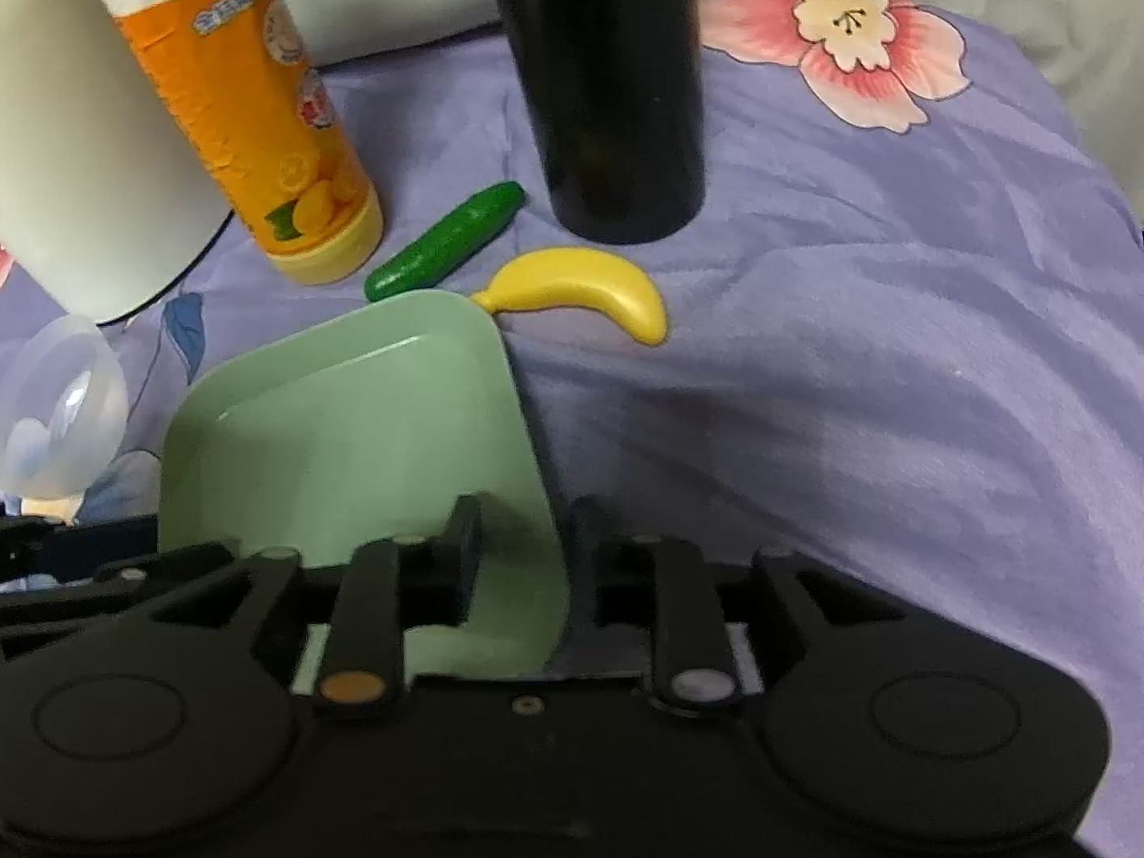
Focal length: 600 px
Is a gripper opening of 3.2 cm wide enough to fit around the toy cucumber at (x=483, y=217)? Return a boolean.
True

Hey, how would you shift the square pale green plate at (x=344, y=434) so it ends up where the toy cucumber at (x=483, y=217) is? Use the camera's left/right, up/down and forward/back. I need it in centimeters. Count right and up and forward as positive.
4.7, 8.2, 2.8

